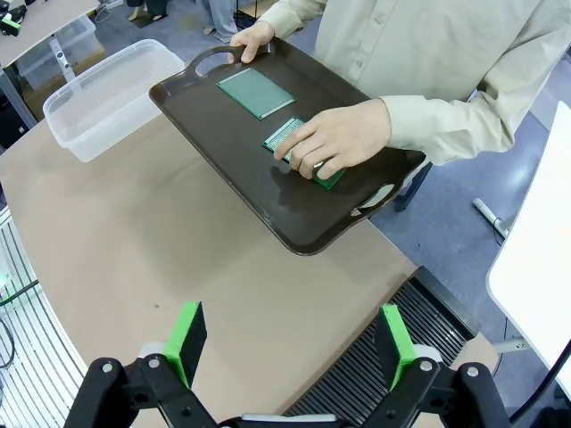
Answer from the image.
Q1. From pixel (333, 127), how far is pixel (316, 20) in millimeters?
A1. 2405mm

Q2. From pixel (556, 239), how far is pixel (302, 293) in millimeters?
A2. 748mm

Q3. From pixel (263, 234), how far is pixel (253, 205) in millimeters?
A3. 180mm

Q4. please estimate depth for pixel (253, 205)
In millimeters, please.
A4. 420mm

Q5. How far does pixel (333, 127) lie from the point of view of this shot in millimeters?
A5. 397mm

Q6. What depth would a depth sensor at the camera report for pixel (302, 293) in millimeters?
A6. 557mm

Q7. How much more distant from the viewpoint is pixel (316, 20) than pixel (556, 239) in millimeters?
A7. 1566mm

Q8. When you look at this picture and think about how far things are from the camera, which would you say is nearer, pixel (324, 245) or pixel (263, 234)?
A8. Pixel (324, 245)

